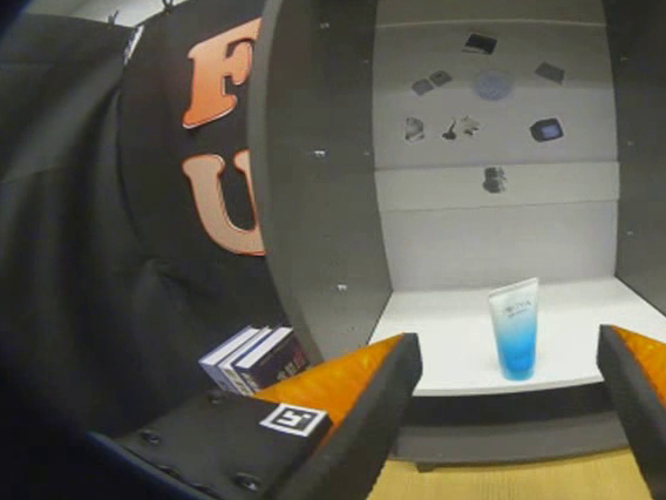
Depth-wise, which is further back, the square marker seen at [293, 418] or the lighter back panel seen at [495, 122]? Format: JSON -> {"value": "lighter back panel"}
Depth of the surface at [550, 439] from the viewer? Use metres. No need to be exact. Format: JSON -> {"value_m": 0.45}
Please tell me the depth of the surface at [208, 218] as seen from the camera. Use metres. No need to be exact. Format: JSON -> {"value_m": 0.87}
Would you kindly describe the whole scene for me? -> A white-to-blue squeeze tube stands on a white shelf inside a grey cabinet, whose back panel has several small pictures on it. On the left, a black cloth shows large orange letters, including an F and a U, with some books below. Black and orange gripper fingers reach in from the bottom, and a pale wood floor shows beneath the shelf.
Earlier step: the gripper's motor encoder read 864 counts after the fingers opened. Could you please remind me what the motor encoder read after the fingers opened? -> 864 counts
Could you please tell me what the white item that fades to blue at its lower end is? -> It is a squeeze tube, like those used for lotion or cleanser, standing on its cap.
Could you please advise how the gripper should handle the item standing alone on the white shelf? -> Close the fingers gently around its sides and keep it upright, since squeezing hard could deform it or push out its contents.
